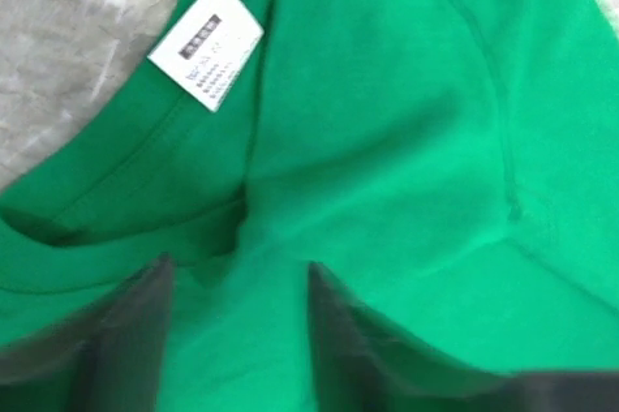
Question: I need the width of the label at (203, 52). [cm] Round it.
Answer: 3cm

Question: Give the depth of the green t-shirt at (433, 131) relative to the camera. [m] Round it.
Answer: 0.22m

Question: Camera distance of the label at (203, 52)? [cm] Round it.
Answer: 16cm

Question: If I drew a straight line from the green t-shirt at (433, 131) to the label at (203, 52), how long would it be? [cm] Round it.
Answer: 11cm

